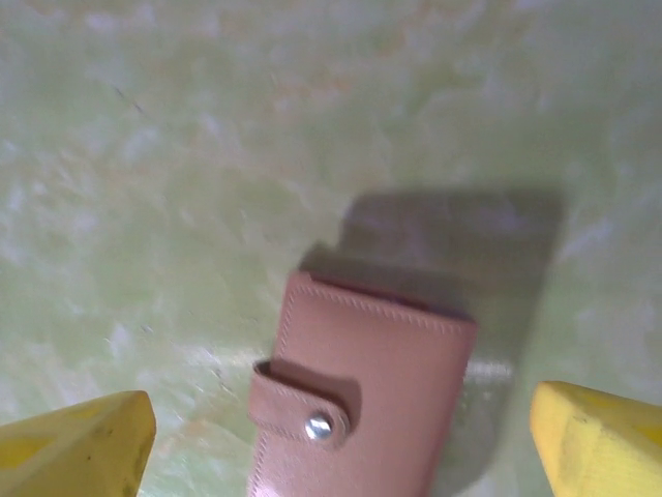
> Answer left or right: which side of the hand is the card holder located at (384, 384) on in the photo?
right
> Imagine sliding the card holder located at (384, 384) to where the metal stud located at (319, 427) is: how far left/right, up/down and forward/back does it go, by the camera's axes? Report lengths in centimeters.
left 2.4 cm, then down 1.8 cm, then forward 0.4 cm
